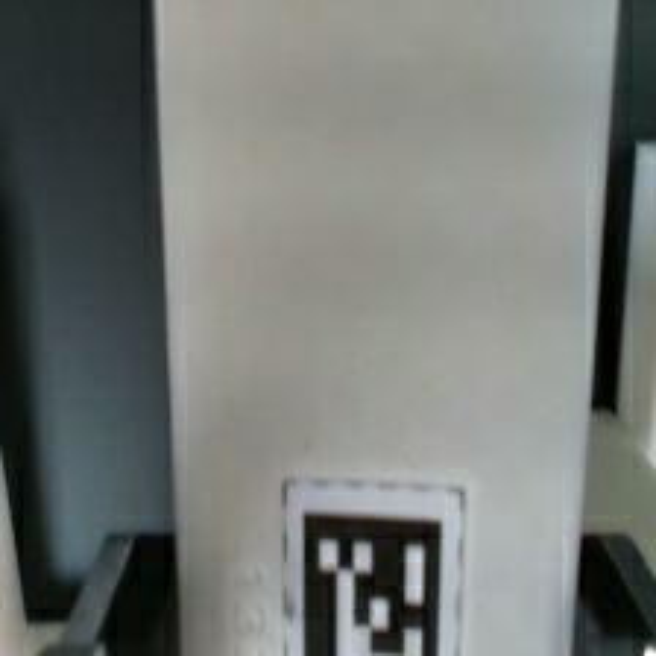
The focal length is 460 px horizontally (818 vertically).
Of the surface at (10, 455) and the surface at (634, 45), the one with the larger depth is the surface at (10, 455).
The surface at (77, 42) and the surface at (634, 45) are 0.277 m apart.
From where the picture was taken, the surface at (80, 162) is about 0.243 m away.
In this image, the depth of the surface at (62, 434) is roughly 0.267 m.
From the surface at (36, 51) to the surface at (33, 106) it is 0.016 m.
